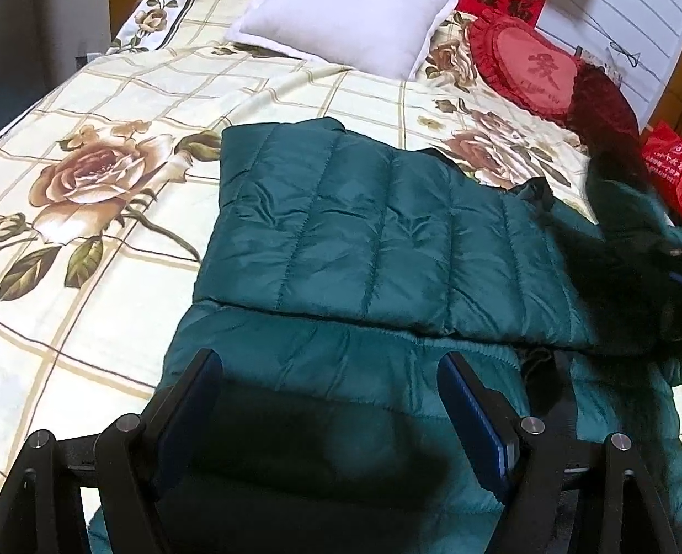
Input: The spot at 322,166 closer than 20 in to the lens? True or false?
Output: true
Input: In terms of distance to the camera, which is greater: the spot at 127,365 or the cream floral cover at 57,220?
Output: cream floral cover at 57,220
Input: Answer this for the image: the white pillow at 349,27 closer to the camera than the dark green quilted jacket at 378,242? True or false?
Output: false
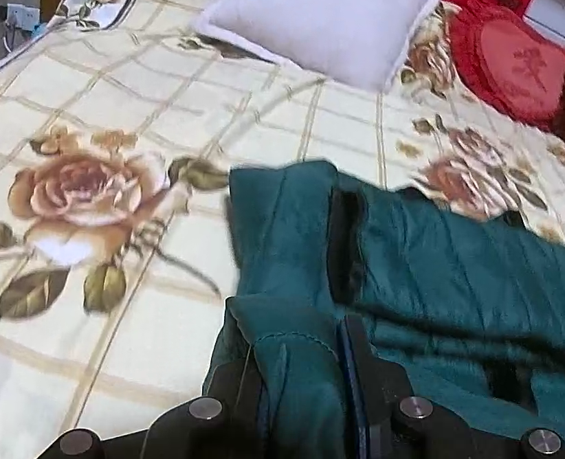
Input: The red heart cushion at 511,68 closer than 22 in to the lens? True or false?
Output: false
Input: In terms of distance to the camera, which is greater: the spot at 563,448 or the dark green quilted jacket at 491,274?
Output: dark green quilted jacket at 491,274
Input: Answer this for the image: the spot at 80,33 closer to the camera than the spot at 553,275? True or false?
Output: false
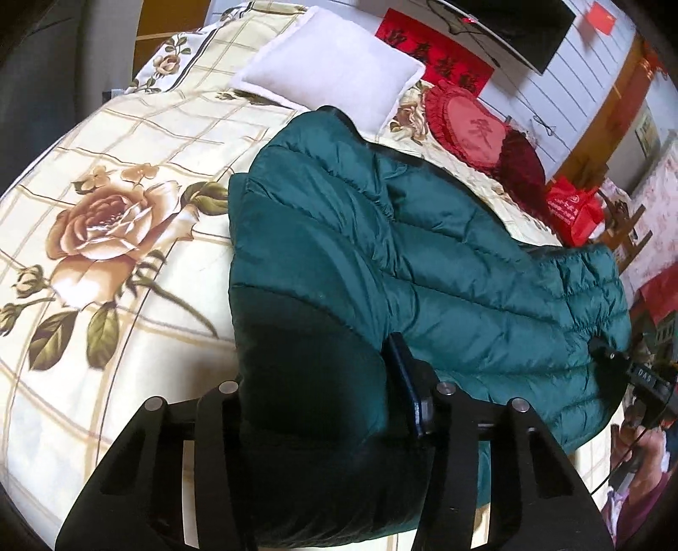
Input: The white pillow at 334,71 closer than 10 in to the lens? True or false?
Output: false
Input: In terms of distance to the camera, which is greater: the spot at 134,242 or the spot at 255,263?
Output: spot at 134,242
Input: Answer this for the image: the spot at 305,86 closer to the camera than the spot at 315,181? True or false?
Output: false
